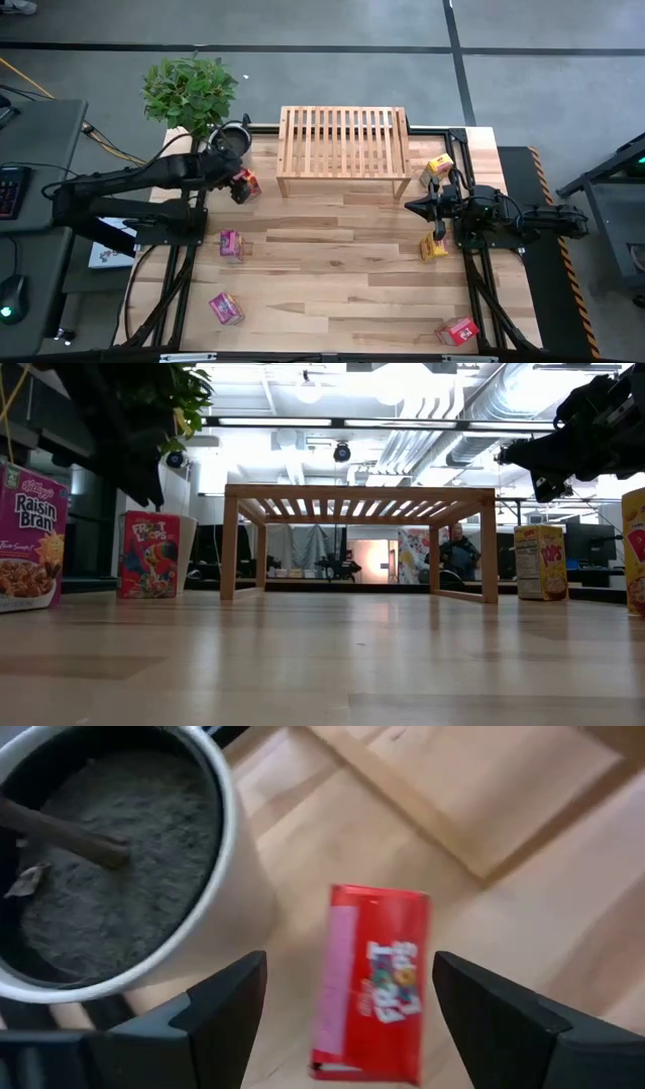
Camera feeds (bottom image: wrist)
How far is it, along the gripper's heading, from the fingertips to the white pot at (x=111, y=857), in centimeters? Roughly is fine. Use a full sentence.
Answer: Projected onto the approach axis, the distance from the fingertips to the white pot at (x=111, y=857) comes to 3 centimeters.
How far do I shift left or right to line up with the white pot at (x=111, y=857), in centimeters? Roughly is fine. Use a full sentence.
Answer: In the left-right direction, the white pot at (x=111, y=857) is displaced from the claw by 9 centimeters to the left.
